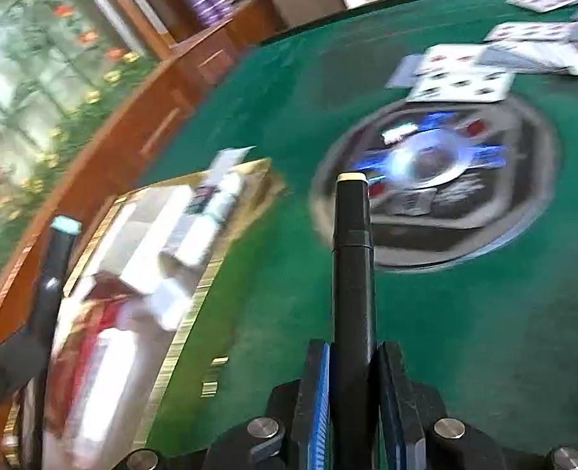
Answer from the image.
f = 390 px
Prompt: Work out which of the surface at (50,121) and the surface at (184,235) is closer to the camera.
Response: surface at (184,235)

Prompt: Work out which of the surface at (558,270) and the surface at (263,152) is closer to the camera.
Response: surface at (558,270)

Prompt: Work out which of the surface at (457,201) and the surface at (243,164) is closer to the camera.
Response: surface at (457,201)

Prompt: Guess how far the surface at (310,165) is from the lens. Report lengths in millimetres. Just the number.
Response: 349

